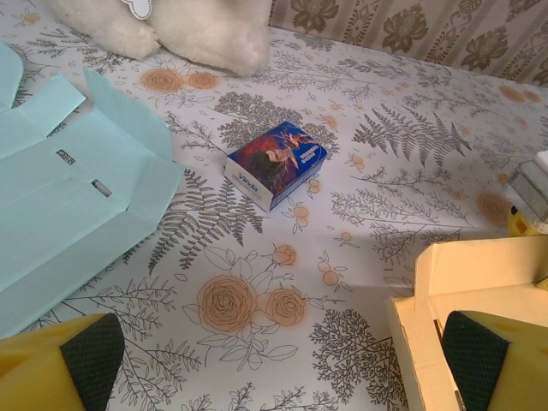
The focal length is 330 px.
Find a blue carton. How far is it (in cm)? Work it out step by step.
Position in the image: (275, 163)
Edges: (241, 190), (307, 134)
Size in pixels = √((307 - 241)² + (190 - 134)²) = 87 px
True size ≈ 7.7 cm
Depth = focal length × true size / size in pixels = 330 × 7.7 / 87 = 29.2 cm
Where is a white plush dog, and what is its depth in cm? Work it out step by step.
Position in the image: (219, 33)
Edges: (92, 37), (268, 37)
Size in pixels = 268 - 92 = 176 px
True size ≈ 17.4 cm
Depth = focal length × true size / size in pixels = 330 × 17.4 / 176 = 32.6 cm
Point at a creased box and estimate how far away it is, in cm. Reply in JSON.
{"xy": [86, 190], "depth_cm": 24.3}
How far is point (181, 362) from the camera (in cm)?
19.9
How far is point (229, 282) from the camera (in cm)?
23.4
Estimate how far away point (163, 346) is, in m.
0.20
